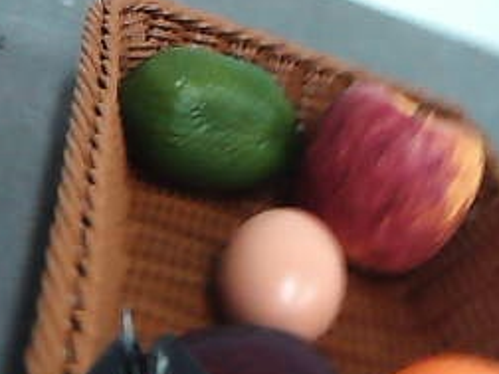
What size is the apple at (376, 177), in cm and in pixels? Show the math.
Actual span ≈ 6.8 cm
Edge pixels: (308, 146), (464, 218)
Span in the image = sqrt((464 - 308)^2 + (218 - 146)^2) = 172 px
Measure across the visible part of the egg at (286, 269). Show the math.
Actual span ≈ 4.3 cm
Edge pixels: (225, 253), (345, 285)
Span in the image = sqrt((345 - 225)^2 + (285 - 253)^2) = 124 px
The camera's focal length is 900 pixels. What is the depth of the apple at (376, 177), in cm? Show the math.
Depth = focal length * actual span / span in the image = 900 * 6.8 / 172 = 35.6 cm
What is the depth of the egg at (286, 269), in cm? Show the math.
Depth = focal length * actual span / span in the image = 900 * 4.3 / 124 = 31.2 cm
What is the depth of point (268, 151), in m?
0.372
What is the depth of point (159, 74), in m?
0.363
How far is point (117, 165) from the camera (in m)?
0.332
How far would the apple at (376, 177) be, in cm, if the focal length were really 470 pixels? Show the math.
Depth = focal length * actual span / span in the image = 470 * 6.8 / 172 = 18.6 cm
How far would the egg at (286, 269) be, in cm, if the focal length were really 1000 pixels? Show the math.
Depth = focal length * actual span / span in the image = 1000 * 4.3 / 124 = 34.7 cm
